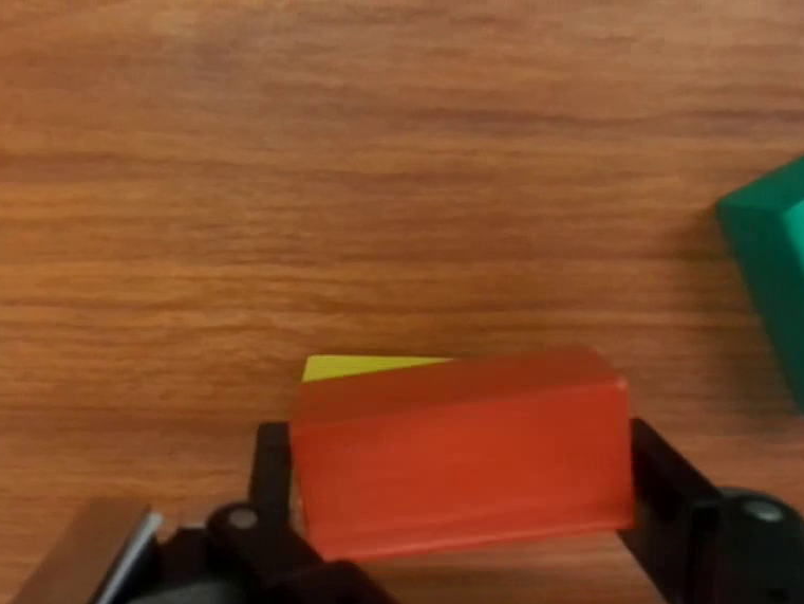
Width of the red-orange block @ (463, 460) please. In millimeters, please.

38 mm

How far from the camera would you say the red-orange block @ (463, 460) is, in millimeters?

140 mm

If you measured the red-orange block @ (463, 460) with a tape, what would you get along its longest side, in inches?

2.5 in

